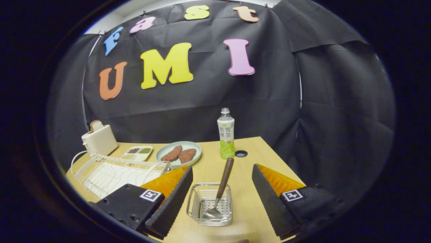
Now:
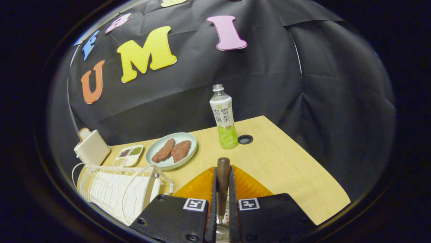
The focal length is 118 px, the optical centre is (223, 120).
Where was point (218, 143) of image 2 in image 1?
[218, 154]
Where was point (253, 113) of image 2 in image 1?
[251, 134]
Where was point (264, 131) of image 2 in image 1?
[259, 149]
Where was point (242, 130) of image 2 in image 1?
[239, 146]
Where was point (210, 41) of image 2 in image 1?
[224, 65]
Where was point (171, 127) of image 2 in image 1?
[180, 136]
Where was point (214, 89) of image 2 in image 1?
[222, 112]
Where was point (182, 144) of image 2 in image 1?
[189, 151]
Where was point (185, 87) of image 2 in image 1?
[197, 104]
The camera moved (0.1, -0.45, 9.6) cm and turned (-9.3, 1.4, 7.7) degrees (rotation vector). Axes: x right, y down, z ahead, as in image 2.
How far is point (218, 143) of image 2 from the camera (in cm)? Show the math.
Same point in image 1: (218, 154)
Lens distortion: too large to triangulate
Estimated depth ≈ 39.4 cm
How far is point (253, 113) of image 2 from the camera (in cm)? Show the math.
Same point in image 1: (251, 134)
Lens distortion: small
Without the rotation = (251, 134) rotated by (9.3, -1.4, -7.7) degrees = (248, 111)
Shift in x = 248 − 253 = -5 px, too small to triangulate
Estimated depth ≈ 64.8 cm
